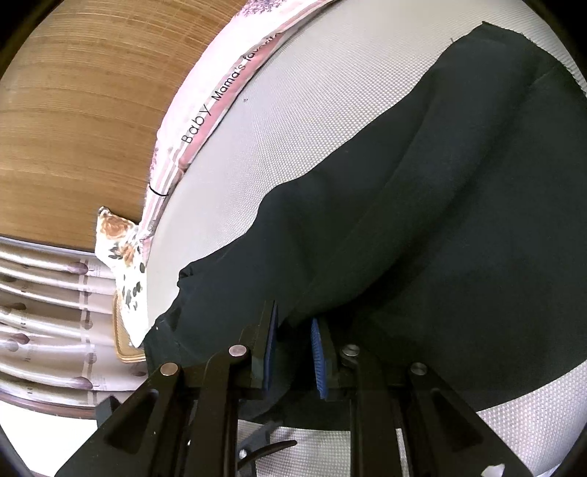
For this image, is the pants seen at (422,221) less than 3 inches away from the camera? nope
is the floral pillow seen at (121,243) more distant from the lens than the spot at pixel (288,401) yep
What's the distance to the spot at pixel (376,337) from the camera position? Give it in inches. 5 inches
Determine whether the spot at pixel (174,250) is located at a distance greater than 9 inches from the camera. yep
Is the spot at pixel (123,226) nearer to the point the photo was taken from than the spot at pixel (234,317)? nope
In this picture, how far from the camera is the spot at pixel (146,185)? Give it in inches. 27 inches
